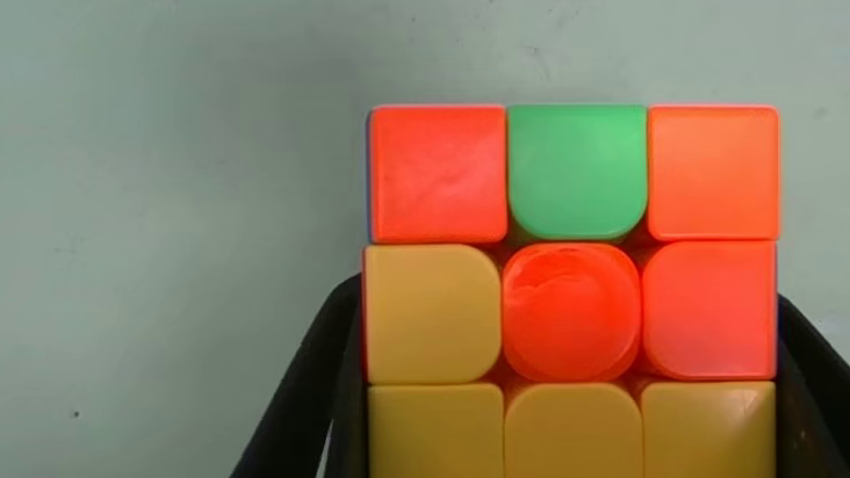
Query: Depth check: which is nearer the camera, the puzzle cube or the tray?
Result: The puzzle cube.
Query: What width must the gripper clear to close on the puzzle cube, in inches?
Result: Approx. 0.8in.
